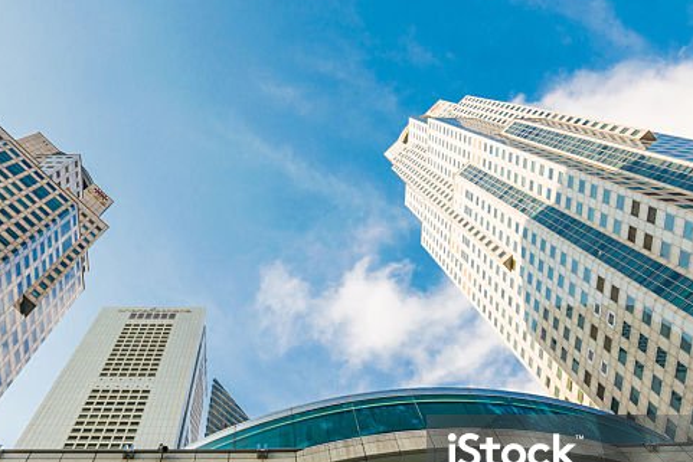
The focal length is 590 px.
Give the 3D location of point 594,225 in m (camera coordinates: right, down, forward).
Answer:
(30.03, 0.08, 78.15)

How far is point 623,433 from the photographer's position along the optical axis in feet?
90.5

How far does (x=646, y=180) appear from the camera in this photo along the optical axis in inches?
3114

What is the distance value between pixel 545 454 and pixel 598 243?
2361 inches

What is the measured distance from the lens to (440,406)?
86.3ft

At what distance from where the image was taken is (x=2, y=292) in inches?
2524

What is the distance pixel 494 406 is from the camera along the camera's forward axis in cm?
2786

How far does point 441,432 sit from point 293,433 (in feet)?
27.8

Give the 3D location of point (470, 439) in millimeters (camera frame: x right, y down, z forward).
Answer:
(3936, 6952, 19174)

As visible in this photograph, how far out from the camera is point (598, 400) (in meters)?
70.5

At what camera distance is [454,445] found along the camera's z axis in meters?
18.7

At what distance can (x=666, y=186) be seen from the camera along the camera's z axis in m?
75.5

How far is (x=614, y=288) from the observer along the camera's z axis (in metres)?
67.2

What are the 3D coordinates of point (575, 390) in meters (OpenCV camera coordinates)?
(28.24, 20.73, 76.07)

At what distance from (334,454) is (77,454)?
28.5ft
